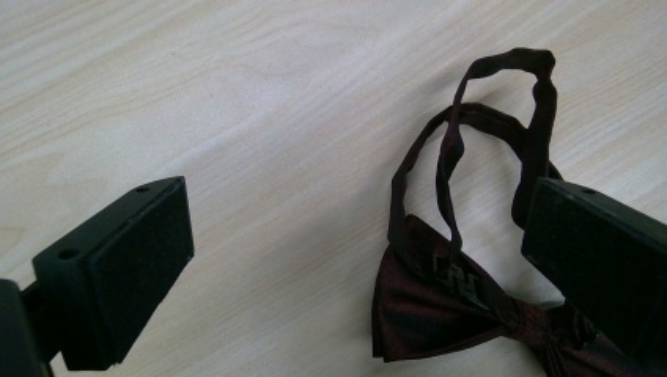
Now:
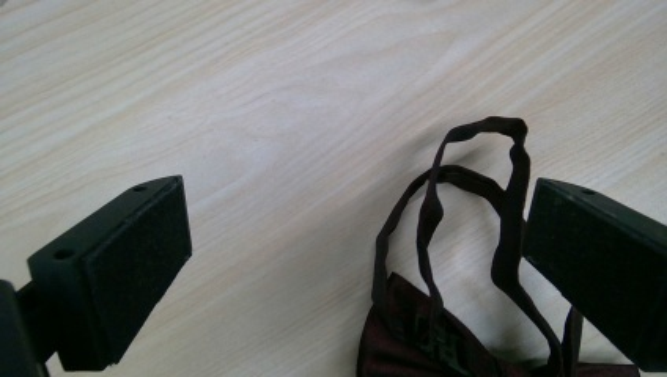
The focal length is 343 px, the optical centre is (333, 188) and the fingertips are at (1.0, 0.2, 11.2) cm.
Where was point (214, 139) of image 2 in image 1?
[222, 76]
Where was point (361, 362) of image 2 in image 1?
[376, 301]
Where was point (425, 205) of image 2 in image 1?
[446, 140]
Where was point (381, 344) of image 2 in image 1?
[398, 283]
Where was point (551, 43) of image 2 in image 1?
out of view
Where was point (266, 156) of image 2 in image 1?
[277, 94]
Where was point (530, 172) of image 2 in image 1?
[556, 109]
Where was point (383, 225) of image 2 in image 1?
[400, 164]
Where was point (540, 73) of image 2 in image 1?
[565, 11]
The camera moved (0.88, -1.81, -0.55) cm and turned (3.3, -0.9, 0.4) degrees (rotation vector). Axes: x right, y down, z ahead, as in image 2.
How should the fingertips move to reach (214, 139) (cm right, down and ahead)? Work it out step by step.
Same point in image 1: (222, 76)
Lens distortion: small
Corrected for the turn = (222, 76) rotated by (-3.3, 0.9, -0.4) degrees = (229, 99)
Parallax in y = 99 − 139 = -40 px
Pixels from centre = 99 − 188 = -89 px
Depth = (focal length × move down − pixels from centre × move ahead) / parallax = (343 × (-1.81) − (-89) × (-0.55)) / (-40) = (-620.83 − 48.95) / (-40) = -669.78 / (-40) = 16.7 cm
Right of the camera = (x − centre x) × depth / focal length = (214 − 333) × 16.7 / 343 = -5.8 cm
Down from the camera = (y − centre y) × depth / focal length = (139 − 188) × 16.7 / 343 = -2.4 cm
From the fingertips = (right, down, depth) − fingertips = (-5.8, -2.4, 16.7) − (1.0, 0.2, 11.2) = (-6.8, -2.6, 5.5) cm
Is that point where the fingertips would close? no
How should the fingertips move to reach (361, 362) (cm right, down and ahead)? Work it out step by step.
Same point in image 1: (376, 301)
Lens distortion: small
Corrected for the turn = (376, 301) rotated by (-3.3, 0.9, -0.4) degrees = (383, 323)
Parallax in y = 323 − 362 = -39 px
Pixels from centre = 323 − 188 = 135 px
Depth = (focal length × move down − pixels from centre × move ahead) / parallax = (343 × (-1.81) − 135 × (-0.55)) / (-39) = (-620.83 − (-74.25)) / (-39) = -546.58 / (-39) = 14.0 cm
Right of the camera = (x − centre x) × depth / focal length = (361 − 333) × 14.0 / 343 = 1.1 cm
Down from the camera = (y − centre y) × depth / focal length = (362 − 188) × 14.0 / 343 = 7.1 cm
From the fingertips = (right, down, depth) − fingertips = (1.1, 7.1, 14.0) − (1.0, 0.2, 11.2) = (0.1, 6.9, 2.8) cm
Is that point where the fingertips would close? no
